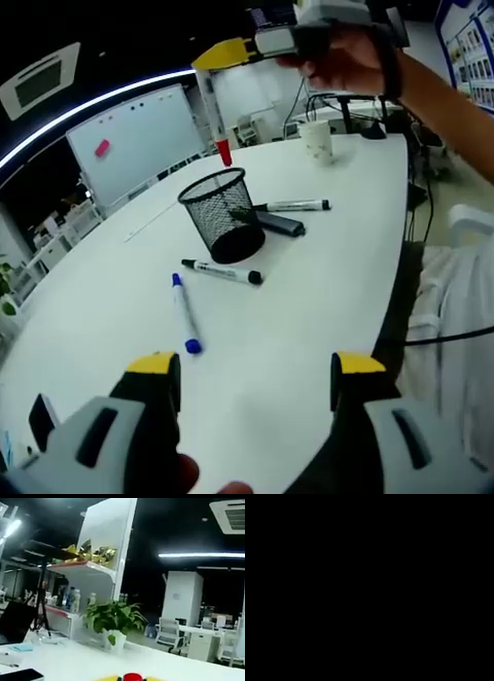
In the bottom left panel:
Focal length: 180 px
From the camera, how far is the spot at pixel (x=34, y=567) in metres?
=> approximately 7.15 m
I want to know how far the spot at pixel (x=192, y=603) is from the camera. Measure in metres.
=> approximately 5.37 m
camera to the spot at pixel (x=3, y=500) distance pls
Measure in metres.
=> approximately 2.91 m
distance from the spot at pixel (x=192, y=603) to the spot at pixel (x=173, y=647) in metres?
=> approximately 2.59 m
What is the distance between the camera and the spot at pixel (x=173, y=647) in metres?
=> approximately 3.21 m
